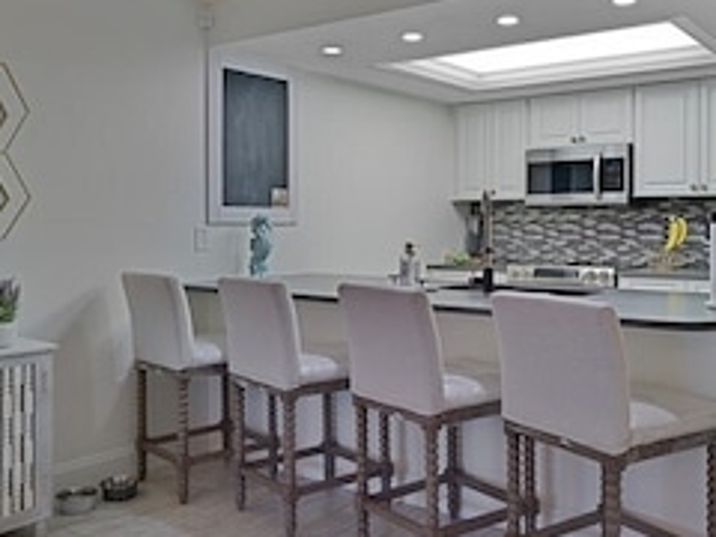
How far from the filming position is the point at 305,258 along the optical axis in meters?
4.83

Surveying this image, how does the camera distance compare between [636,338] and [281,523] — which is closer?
[636,338]

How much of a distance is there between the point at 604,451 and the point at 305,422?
187 centimetres

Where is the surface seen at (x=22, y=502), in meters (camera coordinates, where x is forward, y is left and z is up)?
(3.16, 1.25, -0.88)

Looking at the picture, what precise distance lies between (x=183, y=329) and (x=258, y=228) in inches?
37.2

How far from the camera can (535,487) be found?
2.81 meters

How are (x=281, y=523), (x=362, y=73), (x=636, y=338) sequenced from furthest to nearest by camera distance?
(x=362, y=73) → (x=281, y=523) → (x=636, y=338)

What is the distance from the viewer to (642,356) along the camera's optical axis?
9.07 feet

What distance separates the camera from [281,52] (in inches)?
165

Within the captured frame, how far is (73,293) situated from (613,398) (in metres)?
2.53

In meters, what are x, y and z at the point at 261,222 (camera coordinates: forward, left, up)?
(4.31, 0.50, 0.26)

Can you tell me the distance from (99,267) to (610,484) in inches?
101

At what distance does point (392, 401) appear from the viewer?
282cm

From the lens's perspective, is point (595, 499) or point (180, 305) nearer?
point (595, 499)

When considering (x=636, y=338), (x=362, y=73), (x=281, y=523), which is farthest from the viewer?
(x=362, y=73)

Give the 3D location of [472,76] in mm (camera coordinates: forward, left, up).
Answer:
(5142, -770, 1269)

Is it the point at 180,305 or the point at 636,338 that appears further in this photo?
the point at 180,305

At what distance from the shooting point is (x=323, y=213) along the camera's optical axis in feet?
16.1

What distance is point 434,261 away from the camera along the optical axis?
5764mm

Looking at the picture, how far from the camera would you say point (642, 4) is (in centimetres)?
303

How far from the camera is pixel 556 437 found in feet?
7.81

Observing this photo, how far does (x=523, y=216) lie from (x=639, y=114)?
124cm

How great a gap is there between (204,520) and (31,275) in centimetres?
129
